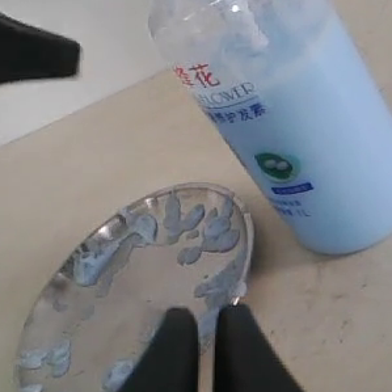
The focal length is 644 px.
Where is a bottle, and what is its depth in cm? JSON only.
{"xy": [307, 129], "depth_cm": 32.6}
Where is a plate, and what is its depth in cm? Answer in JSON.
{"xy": [131, 292], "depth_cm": 47.2}
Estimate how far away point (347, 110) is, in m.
0.329
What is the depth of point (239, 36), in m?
0.302
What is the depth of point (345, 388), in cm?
31.5
